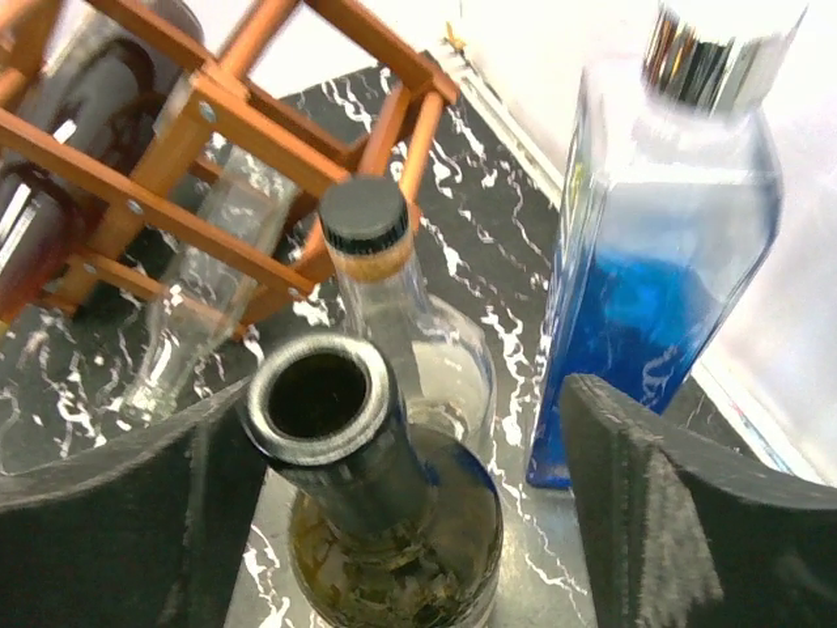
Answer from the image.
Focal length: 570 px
> Approach-axis distance from fingertips to the wooden wine rack seen at (228, 107), please. Tell me briefly.
The wooden wine rack seen at (228, 107) is 6.1in ahead.
> How far should the hand move laterally to line up with the wine bottle seen at (101, 97)? Tell me briefly.
Approximately 8.6in to the left.
> Along the approach direction, how far must the gripper still advance to reach the wine bottle seen at (101, 97)? Tell me briefly.
10.6in from the fingertips.
> sideways offset the wooden wine rack seen at (228, 107) vs gripper
Tell me briefly.
3.6in to the left, approximately.
